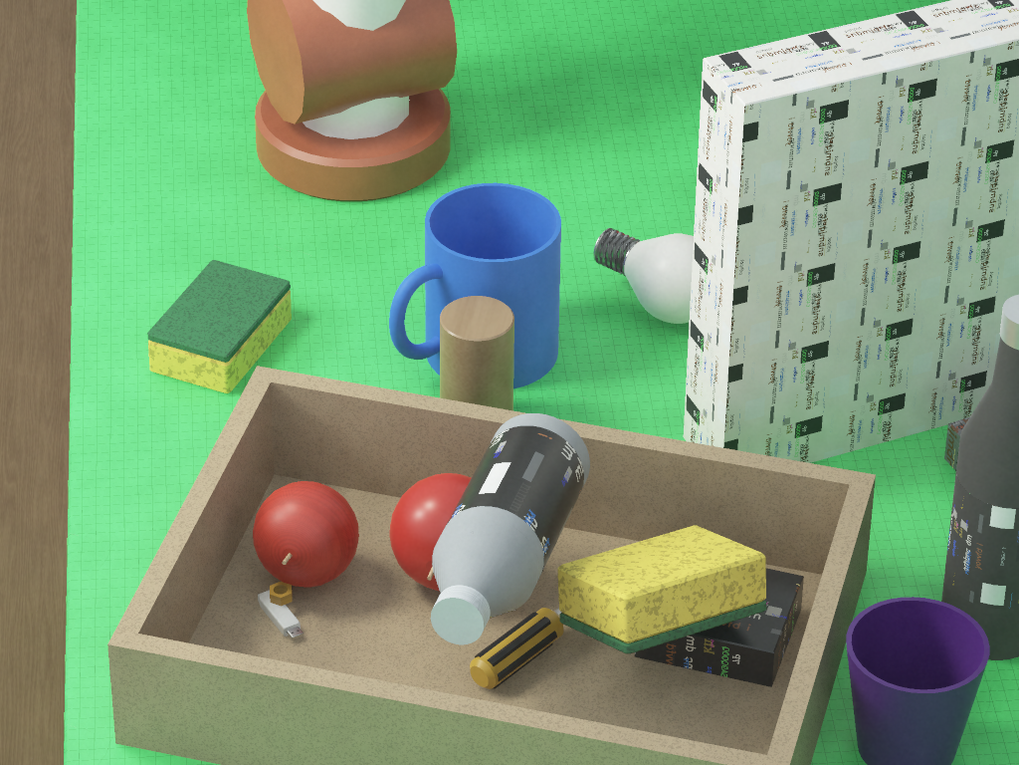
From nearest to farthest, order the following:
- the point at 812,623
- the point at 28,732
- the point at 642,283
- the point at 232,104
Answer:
the point at 812,623, the point at 642,283, the point at 232,104, the point at 28,732

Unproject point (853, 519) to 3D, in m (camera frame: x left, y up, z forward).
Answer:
(-0.198, -0.079, 2.026)

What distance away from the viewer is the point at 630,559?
1990mm

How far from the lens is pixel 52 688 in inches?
126.62

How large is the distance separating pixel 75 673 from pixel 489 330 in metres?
0.33

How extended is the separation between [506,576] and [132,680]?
21.5cm

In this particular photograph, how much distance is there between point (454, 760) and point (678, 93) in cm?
73.8

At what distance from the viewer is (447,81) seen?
94.48 inches

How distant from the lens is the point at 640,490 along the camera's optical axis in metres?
2.10

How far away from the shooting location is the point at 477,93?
2.51 metres

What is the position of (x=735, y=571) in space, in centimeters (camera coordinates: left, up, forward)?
(-12.7, -10.6, 197.8)

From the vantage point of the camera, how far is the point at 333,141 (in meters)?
2.40

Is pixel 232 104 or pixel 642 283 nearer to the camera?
pixel 642 283

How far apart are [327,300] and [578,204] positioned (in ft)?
0.66

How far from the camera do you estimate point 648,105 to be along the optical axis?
2.50 m

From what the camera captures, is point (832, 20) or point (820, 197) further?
point (832, 20)

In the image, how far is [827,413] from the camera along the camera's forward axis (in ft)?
7.10
